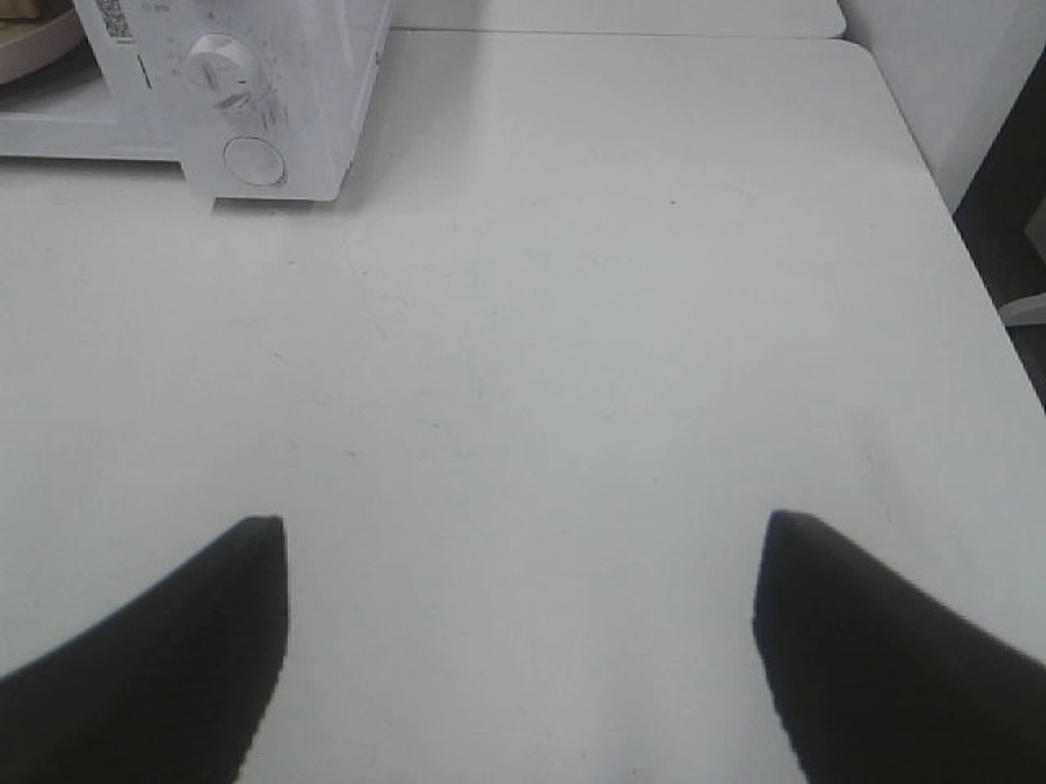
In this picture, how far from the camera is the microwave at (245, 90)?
The microwave at (245, 90) lies at roughly 17.5 inches from the camera.
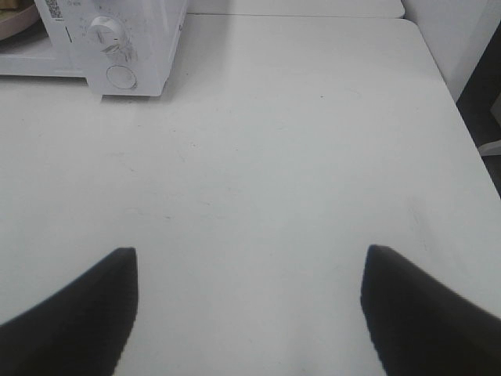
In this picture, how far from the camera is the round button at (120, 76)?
The round button at (120, 76) lies at roughly 19.6 inches from the camera.
